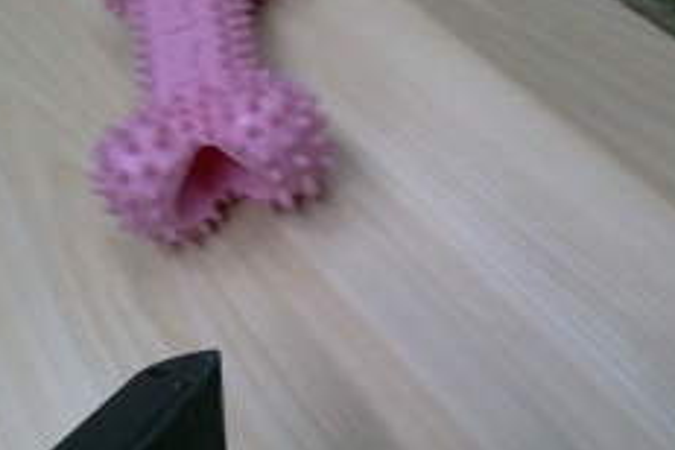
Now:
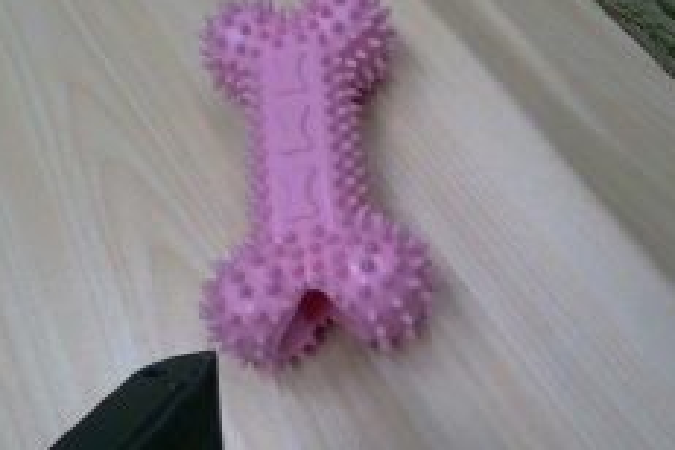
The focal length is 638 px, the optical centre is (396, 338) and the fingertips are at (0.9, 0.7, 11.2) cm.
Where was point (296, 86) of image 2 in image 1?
out of view
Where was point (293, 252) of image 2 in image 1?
[180, 111]
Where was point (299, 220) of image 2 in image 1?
[185, 84]
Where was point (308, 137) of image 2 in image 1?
[191, 17]
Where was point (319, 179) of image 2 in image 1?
[204, 49]
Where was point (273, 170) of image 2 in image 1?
[158, 49]
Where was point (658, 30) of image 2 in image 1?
out of view
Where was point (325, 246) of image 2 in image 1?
[212, 101]
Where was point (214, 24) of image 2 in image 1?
out of view
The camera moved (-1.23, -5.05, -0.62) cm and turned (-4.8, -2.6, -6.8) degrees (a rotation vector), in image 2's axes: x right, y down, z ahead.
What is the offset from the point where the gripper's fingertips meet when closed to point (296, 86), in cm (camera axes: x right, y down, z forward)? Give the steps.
Match in image 1: out of view, so can't triangulate
Depth ≈ 17.2 cm
Right of the camera = (x - centre x) * depth / focal length = (296 - 396) * 17.2 / 638 = -2.7 cm
Down from the camera = (y - centre y) * depth / focal length = (86 - 338) * 17.2 / 638 = -6.8 cm
Offset = (right, down, depth) - fingertips = (-2.7, -6.8, 17.2) - (0.9, 0.7, 11.2) = (-3.6, -7.5, 6.0) cm
Is that point where the fingertips would close? no
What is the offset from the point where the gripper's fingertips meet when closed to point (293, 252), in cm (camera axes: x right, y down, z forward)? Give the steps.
Match in image 1: (180, 111)
Lens distortion: small
Corrected for the turn = (180, 111) rotated by (4.8, 2.6, 6.8) degrees = (237, 29)
Disparity in y = 29 - 252 = -223 px
Pixels from centre = 29 - 338 = -309 px
Depth = (focal length * move down - pixels from centre * move ahead) / disparity = (638 * (-5.05) - (-309) * (-0.62)) / (-223) = (-3221.9 - 191.58) / (-223) = -3413.48 / (-223) = 15.3 cm
Right of the camera = (x - centre x) * depth / focal length = (293 - 396) * 15.3 / 638 = -2.5 cm
Down from the camera = (y - centre y) * depth / focal length = (252 - 338) * 15.3 / 638 = -2.1 cm
Offset = (right, down, depth) - fingertips = (-2.5, -2.1, 15.3) - (0.9, 0.7, 11.2) = (-3.4, -2.8, 4.1) cm
Is that point where the fingertips would close? no
